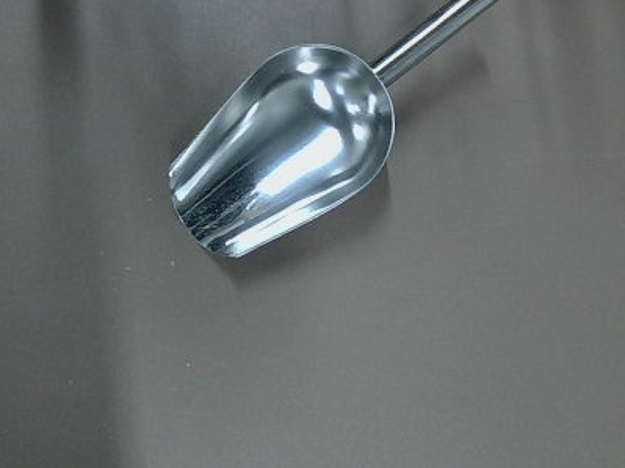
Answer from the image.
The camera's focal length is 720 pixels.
At what distance from the camera does the surface at (404, 241) appear, in centimeters? -> roughly 46.6 cm
distance camera the surface at (215, 284)
Answer in centimeters. -> roughly 45.2 cm
Tell me the distance from the viewpoint to the surface at (113, 133). Answer in centimeters. -> roughly 45.9 cm
How far is the surface at (126, 374) from me, looking through this camera, in centimeters? -> roughly 44.1 cm
Is distance camera to the surface at (530, 420) smaller than 20 cm? -> no
Quick one: depth of the surface at (141, 57), in centimeters? -> roughly 46.7 cm
